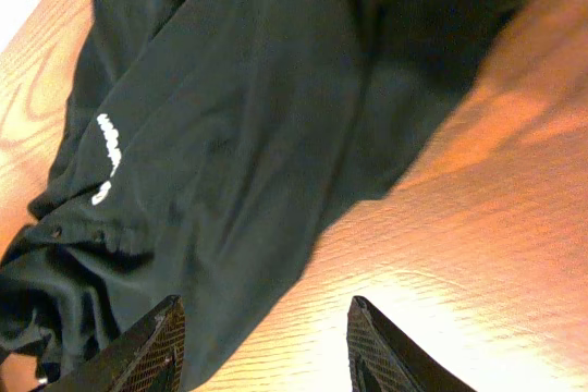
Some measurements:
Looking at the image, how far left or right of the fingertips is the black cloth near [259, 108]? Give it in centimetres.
0.6 cm left
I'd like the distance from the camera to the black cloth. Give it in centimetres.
26.0 cm
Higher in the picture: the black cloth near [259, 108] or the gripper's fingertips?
the black cloth near [259, 108]
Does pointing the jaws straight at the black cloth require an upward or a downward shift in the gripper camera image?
up
